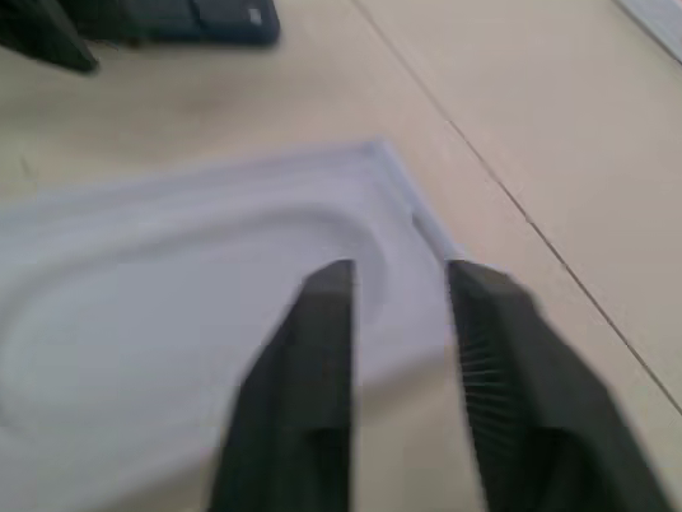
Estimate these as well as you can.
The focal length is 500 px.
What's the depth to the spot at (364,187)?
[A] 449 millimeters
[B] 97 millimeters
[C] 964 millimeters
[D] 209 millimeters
D
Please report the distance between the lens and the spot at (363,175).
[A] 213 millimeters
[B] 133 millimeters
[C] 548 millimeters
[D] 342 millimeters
A
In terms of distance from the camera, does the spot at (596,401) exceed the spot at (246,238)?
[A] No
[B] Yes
A
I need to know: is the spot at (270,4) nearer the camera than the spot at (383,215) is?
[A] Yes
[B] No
B
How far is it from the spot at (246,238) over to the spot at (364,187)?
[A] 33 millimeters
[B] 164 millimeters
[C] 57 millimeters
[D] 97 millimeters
C
